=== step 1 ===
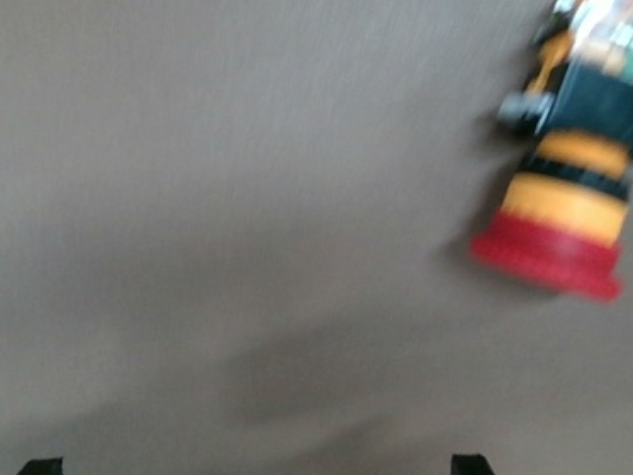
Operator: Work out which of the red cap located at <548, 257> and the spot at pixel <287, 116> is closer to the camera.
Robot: The red cap located at <548, 257>.
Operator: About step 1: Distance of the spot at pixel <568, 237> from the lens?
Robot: 6.1 inches.
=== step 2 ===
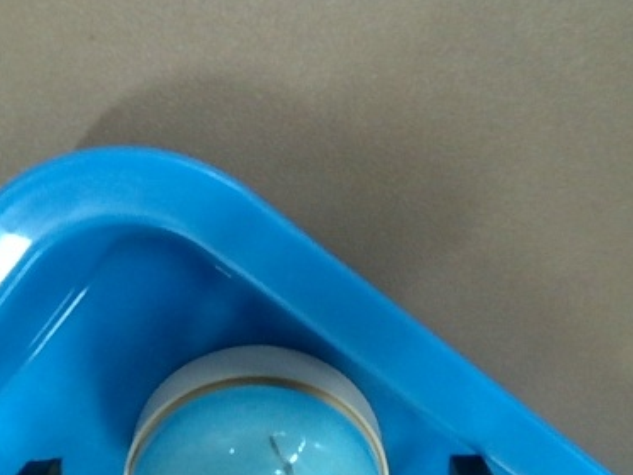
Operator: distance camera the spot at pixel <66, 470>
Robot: 6.5 inches.
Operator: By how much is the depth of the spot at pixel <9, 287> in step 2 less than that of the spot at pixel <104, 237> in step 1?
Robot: 2.5 inches.
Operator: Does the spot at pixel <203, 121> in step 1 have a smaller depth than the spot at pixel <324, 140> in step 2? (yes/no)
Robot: No.
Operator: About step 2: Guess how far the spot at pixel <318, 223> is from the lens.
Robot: 6.0 inches.
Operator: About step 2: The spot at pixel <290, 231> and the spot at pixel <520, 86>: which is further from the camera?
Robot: The spot at pixel <520, 86>.
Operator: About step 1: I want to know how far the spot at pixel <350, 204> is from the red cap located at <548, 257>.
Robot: 2.2 inches.
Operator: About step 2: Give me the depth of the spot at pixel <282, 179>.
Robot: 5.9 inches.
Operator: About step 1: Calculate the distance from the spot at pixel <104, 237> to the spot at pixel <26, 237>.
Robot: 0.9 inches.
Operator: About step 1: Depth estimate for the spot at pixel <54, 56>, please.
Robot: 7.0 inches.
